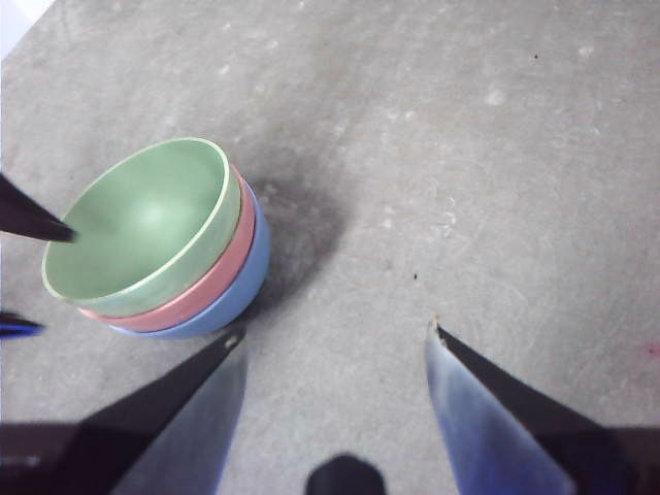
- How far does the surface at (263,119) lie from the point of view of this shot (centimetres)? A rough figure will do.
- 49 centimetres.
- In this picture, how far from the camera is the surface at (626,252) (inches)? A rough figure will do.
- About 13 inches.
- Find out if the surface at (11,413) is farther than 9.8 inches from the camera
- Yes.
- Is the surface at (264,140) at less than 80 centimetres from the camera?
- Yes.
